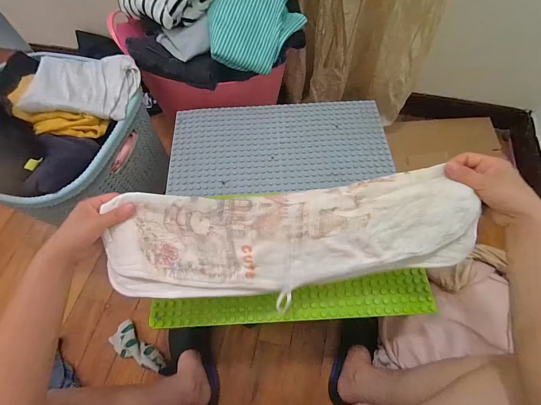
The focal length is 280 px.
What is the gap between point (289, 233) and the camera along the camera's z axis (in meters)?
0.401

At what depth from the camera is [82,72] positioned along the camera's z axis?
640 millimetres

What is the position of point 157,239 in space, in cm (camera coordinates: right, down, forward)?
(-16.7, 5.4, 40.9)

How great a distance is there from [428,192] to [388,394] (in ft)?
1.293

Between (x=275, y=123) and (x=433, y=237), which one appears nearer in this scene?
(x=433, y=237)

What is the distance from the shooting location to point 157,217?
40.8 cm

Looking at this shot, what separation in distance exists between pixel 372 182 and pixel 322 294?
22.9 centimetres

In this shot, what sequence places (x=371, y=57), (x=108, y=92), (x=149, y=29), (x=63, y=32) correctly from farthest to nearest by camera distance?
(x=63, y=32), (x=371, y=57), (x=149, y=29), (x=108, y=92)

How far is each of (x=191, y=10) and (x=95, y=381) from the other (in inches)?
37.07

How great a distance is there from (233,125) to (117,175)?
30.1 cm

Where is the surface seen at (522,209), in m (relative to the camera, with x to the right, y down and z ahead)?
(0.316, 0.009, 0.349)

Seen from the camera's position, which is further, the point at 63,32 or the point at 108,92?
the point at 63,32

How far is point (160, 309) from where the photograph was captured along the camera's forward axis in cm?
50.4

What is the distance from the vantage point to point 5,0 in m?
1.018

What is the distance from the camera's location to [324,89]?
0.917 metres

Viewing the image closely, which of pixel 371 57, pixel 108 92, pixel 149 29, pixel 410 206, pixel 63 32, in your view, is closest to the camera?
pixel 410 206

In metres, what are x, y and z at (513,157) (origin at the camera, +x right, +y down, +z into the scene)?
(0.865, -0.161, 0.990)

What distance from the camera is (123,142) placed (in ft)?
2.130

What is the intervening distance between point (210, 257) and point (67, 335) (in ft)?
2.100

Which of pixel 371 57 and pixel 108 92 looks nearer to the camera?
pixel 108 92

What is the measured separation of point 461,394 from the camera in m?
0.406

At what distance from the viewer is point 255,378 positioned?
72.4cm

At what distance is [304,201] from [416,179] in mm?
161
